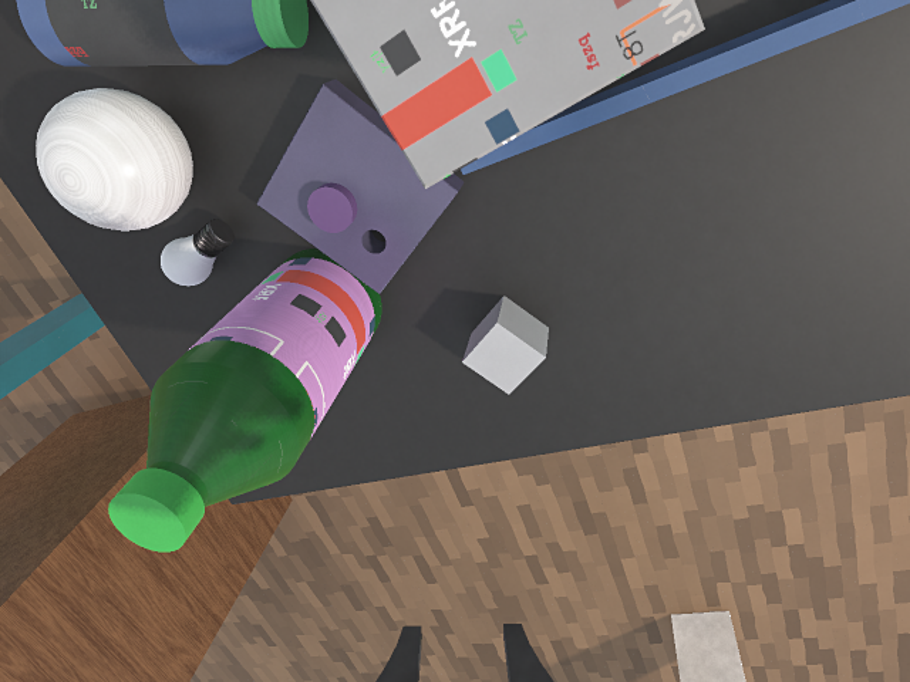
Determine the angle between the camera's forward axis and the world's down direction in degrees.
32 degrees
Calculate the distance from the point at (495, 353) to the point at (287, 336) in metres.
0.113 m
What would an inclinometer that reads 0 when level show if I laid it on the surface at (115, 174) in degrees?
36 degrees
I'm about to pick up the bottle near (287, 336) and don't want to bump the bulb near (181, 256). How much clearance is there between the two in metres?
0.028 m
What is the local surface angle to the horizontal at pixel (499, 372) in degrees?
0 degrees
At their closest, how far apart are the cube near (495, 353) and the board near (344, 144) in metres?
0.058 m
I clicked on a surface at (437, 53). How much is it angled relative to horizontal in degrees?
0 degrees
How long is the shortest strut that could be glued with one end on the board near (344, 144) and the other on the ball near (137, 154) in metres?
0.035 m
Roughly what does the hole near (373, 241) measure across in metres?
0.014 m
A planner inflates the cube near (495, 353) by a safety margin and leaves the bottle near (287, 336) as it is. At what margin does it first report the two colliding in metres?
0.057 m
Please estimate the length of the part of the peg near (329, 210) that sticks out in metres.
0.008 m
